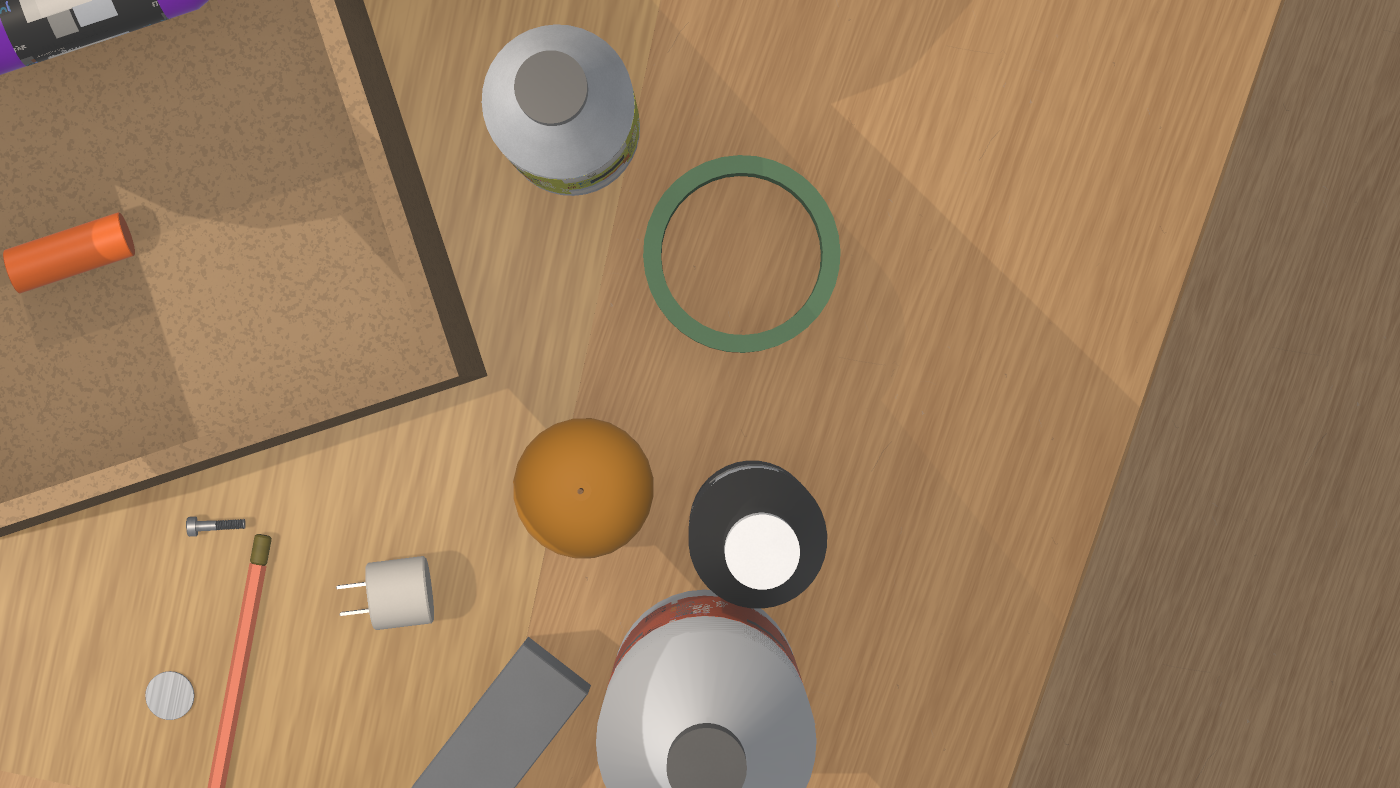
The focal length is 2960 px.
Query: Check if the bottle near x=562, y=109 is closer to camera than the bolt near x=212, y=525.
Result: yes
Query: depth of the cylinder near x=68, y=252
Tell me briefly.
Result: 1.39 m from the camera.
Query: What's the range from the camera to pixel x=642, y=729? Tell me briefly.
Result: The camera is 1.15 m from pixel x=642, y=729.
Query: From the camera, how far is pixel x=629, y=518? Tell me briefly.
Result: Around 1.36 m.
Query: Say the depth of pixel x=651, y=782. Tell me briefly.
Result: About 1.14 m from the camera.
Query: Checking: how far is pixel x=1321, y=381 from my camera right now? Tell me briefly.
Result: About 2.18 m from the camera.
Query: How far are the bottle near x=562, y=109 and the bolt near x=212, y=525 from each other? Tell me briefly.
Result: About 0.32 m apart.
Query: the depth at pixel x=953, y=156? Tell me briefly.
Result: Around 1.41 m.
